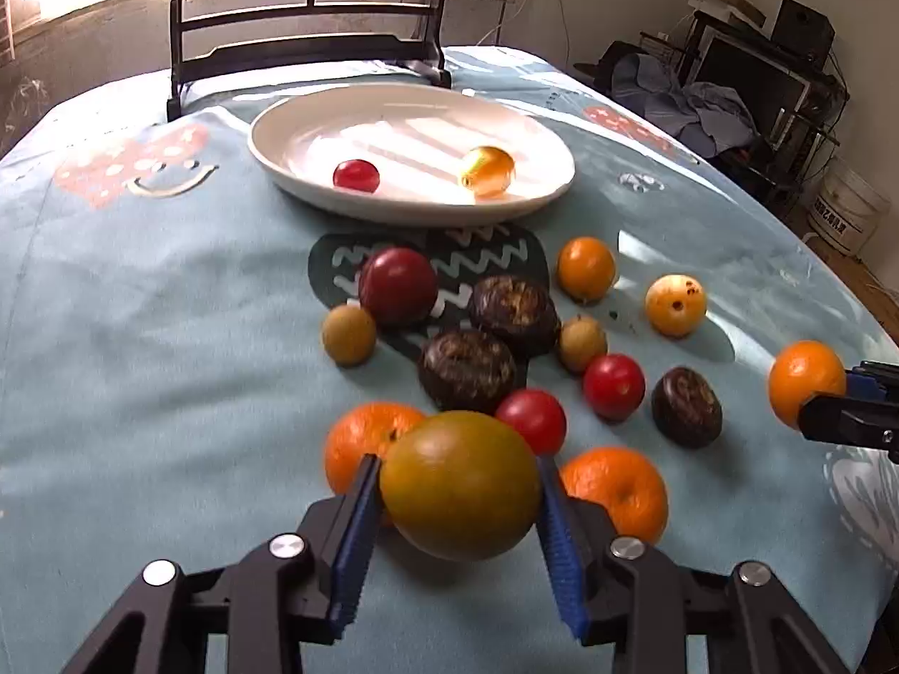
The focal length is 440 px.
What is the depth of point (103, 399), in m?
0.15
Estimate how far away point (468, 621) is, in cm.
13.2
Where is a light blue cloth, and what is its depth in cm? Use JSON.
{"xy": [119, 383], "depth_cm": 16.2}
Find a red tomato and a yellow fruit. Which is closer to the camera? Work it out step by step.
Red tomato: pixel (533, 412), depth ≈ 16.7 cm
Yellow fruit: pixel (461, 490), depth ≈ 9.7 cm
Comparison: 9.7 < 16.7
Answer: yellow fruit
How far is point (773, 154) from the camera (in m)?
0.91
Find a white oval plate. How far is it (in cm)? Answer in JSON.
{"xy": [413, 132], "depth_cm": 36.9}
